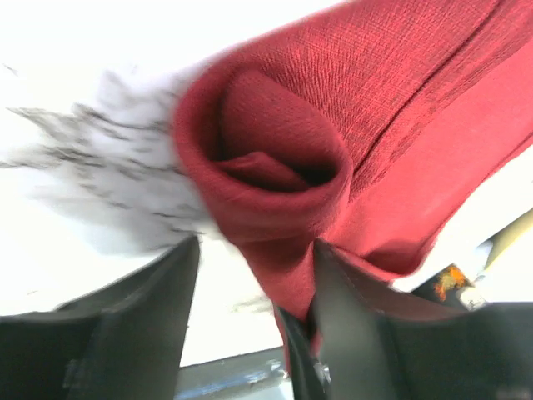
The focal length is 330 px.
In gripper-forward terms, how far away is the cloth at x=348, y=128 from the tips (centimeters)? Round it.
3
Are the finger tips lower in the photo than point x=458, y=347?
no
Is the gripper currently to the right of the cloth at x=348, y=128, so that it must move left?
no
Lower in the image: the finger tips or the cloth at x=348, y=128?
the finger tips
